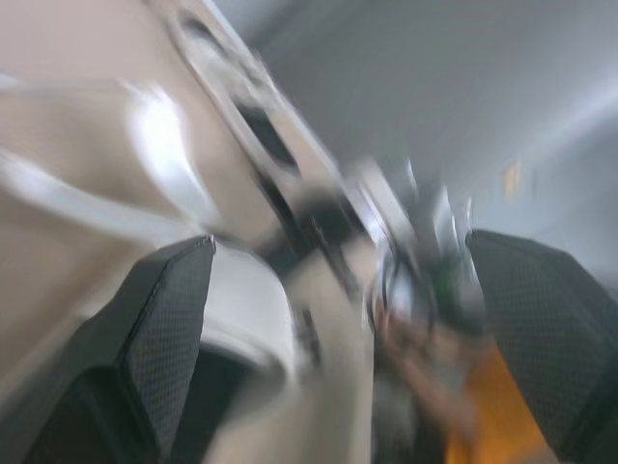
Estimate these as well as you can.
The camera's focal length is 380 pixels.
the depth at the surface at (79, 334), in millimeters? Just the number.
62
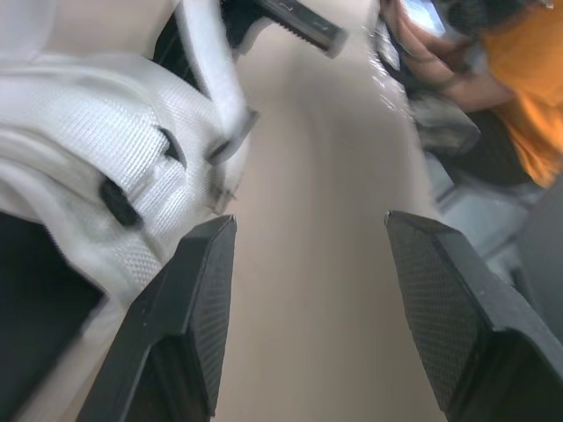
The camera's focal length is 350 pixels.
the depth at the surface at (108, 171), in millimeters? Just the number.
93
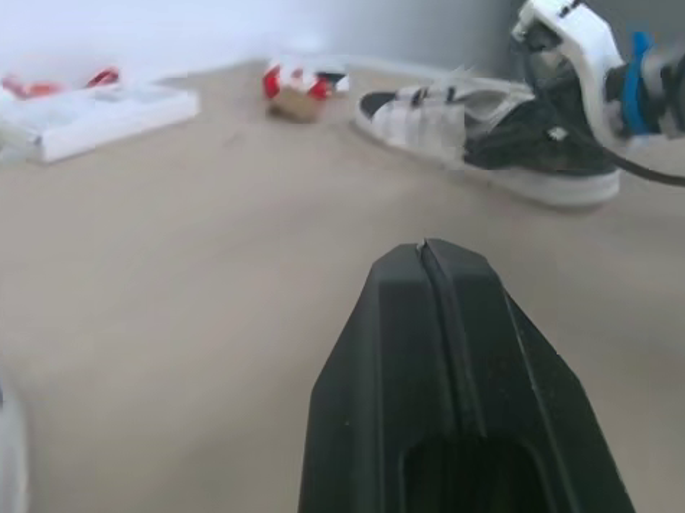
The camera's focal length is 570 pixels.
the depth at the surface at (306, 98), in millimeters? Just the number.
616
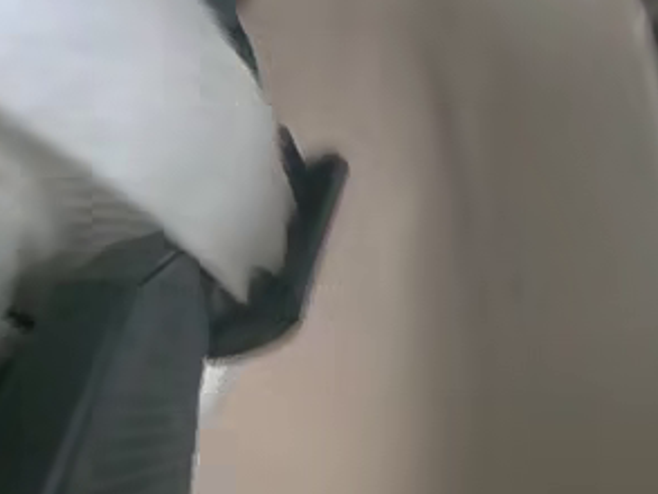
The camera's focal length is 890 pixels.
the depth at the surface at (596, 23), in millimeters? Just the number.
289
